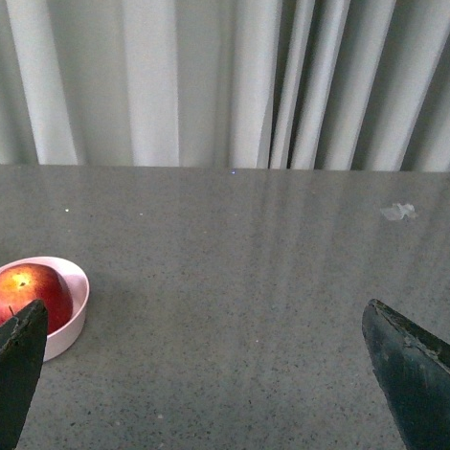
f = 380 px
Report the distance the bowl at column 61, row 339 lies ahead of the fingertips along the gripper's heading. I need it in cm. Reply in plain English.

The fingertips would draw level with the bowl at column 61, row 339 after a forward move of 18 cm.

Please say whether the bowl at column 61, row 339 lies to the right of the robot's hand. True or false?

false

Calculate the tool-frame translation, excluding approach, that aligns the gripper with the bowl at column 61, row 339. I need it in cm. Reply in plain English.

The sideways and vertical offset from the gripper's axis to the bowl at column 61, row 339 is 11 cm to the left and 20 cm down.

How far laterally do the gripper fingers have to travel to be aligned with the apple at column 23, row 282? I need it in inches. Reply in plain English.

The sideways correction needed to align the end effector with the apple at column 23, row 282 is 6 in to the left.

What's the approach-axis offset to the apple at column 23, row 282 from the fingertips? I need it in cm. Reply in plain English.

Moving straight along its axis, the tool tip reaches the level of the apple at column 23, row 282 after 20 cm.

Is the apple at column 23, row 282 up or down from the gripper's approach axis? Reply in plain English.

In the tool frame, pointing straight at the apple at column 23, row 282 requires the gripper to move down.

